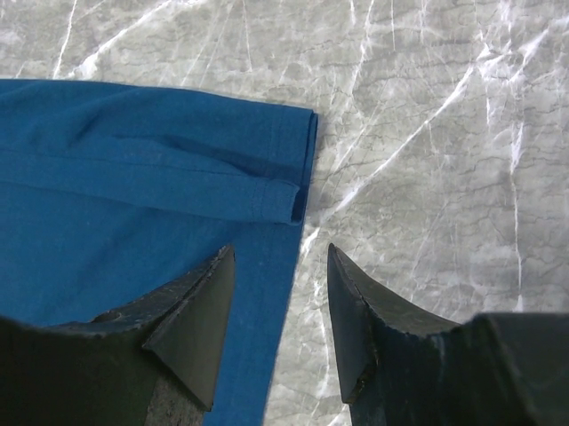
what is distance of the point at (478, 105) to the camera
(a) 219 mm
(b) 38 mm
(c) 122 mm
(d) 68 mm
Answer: a
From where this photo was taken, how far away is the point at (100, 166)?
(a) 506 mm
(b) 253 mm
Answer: b
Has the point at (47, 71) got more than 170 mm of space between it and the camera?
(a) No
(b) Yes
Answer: b
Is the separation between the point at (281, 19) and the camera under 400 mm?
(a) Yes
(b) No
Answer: a
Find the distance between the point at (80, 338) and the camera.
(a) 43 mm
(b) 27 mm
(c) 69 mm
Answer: a
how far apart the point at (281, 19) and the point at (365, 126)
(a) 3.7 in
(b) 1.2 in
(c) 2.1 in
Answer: a
